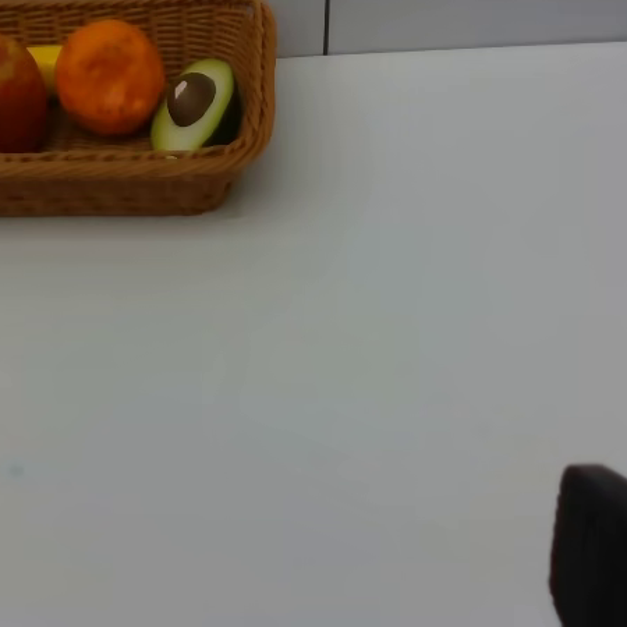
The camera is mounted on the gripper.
Does the tan basket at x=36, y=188 appear on the left or right relative to the tool tip?
For the tan basket, it's left.
Find the distance between the tan basket and the camera. I need it in millimeters.
It's 520 millimetres away.
